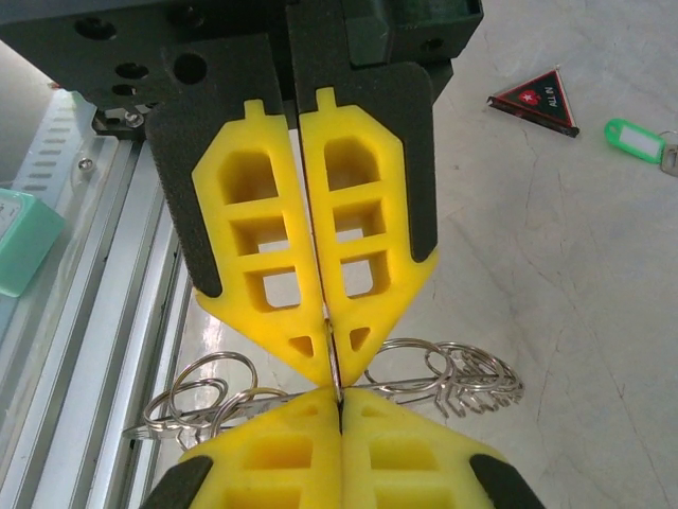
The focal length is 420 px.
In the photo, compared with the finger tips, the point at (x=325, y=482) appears lower.
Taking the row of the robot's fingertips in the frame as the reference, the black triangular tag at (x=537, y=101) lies above it.
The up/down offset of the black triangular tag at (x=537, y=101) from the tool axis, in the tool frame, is 0.039 metres up.
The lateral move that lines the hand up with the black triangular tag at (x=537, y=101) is 0.152 metres right.
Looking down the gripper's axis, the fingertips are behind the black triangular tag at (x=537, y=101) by 0.266 metres.
